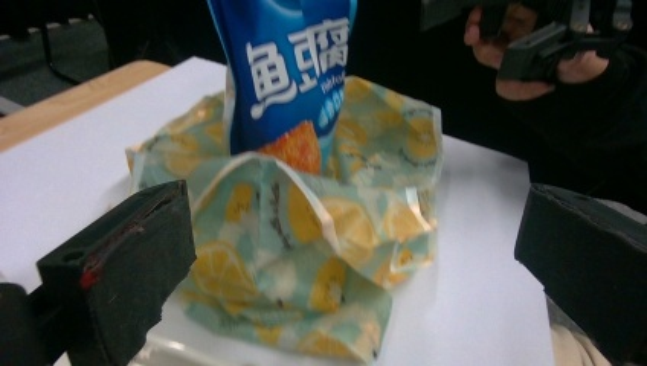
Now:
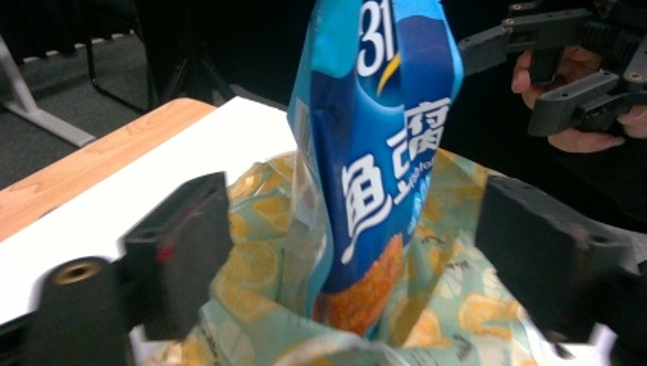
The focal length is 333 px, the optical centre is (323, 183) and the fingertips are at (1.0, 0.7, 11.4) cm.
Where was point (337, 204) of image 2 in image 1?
[242, 68]
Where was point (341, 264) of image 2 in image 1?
[250, 117]
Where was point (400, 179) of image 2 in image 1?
[304, 71]
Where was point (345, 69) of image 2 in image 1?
out of view
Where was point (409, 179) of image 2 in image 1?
[315, 77]
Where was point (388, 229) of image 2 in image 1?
[297, 111]
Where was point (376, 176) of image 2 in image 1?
[280, 62]
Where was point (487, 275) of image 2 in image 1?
[397, 178]
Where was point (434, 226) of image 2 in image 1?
[361, 149]
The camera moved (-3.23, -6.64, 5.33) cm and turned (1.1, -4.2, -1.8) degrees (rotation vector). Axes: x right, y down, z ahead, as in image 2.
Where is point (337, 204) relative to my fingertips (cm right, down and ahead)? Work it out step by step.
In image 1: (242, 68)
Lens distortion: small
With the camera's turn undone = (242, 68) rotated by (-1.1, 4.2, 1.8) degrees = (271, 75)
Parallax in y = 75 - 204 = -129 px
Pixels from centre = 75 - 183 = -108 px
Depth = (focal length * move down - pixels from centre * move ahead) / parallax = (333 * (-6.64) - (-108) * 5.33) / (-129) = (-2211.12 - (-575.64)) / (-129) = -1635.48 / (-129) = 12.7 cm
Right of the camera = (x - centre x) * depth / focal length = (337 - 323) * 12.7 / 333 = 0.5 cm
Down from the camera = (y - centre y) * depth / focal length = (204 - 183) * 12.7 / 333 = 0.8 cm
Offset = (right, down, depth) - fingertips = (0.5, 0.8, 12.7) - (1.0, 0.7, 11.4) = (-0.5, 0.1, 1.3) cm
Between the fingers? maybe
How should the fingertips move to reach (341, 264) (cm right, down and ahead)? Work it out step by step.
In image 1: (250, 117)
Lens distortion: small
With the camera's turn undone = (250, 117) rotated by (-1.1, 4.2, 1.8) degrees = (277, 123)
Parallax in y = 123 - 264 = -141 px
Pixels from centre = 123 - 183 = -60 px
Depth = (focal length * move down - pixels from centre * move ahead) / parallax = (333 * (-6.64) - (-60) * 5.33) / (-141) = (-2211.12 - (-319.8)) / (-141) = -1891.32 / (-141) = 13.4 cm
Right of the camera = (x - centre x) * depth / focal length = (341 - 323) * 13.4 / 333 = 0.7 cm
Down from the camera = (y - centre y) * depth / focal length = (264 - 183) * 13.4 / 333 = 3.3 cm
Offset = (right, down, depth) - fingertips = (0.7, 3.3, 13.4) - (1.0, 0.7, 11.4) = (-0.3, 2.6, 2.0) cm
Between the fingers? no
